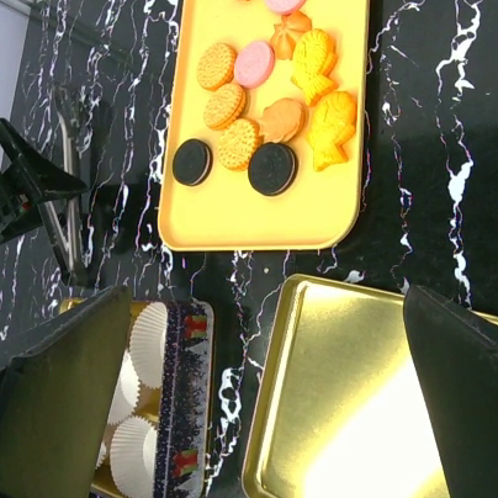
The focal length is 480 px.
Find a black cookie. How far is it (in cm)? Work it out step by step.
Location: (273, 165)
Edges: (272, 143), (272, 195)
Span in the image = 195 − 143 = 52 px
True span ≈ 4.4 cm
Distance = focal length × true span / span in the image = 480 × 4.4 / 52 = 40.6 cm
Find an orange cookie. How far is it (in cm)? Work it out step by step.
Location: (239, 141)
Edges: (225, 167), (251, 121)
Span in the image = √((251 − 225)² + (167 − 121)²) = 53 px
True span ≈ 4.8 cm
Distance = focal length × true span / span in the image = 480 × 4.8 / 53 = 43.5 cm
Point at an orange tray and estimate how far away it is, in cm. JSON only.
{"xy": [221, 215], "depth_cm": 44.9}
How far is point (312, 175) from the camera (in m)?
0.39
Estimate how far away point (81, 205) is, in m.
0.61
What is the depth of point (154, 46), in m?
0.57
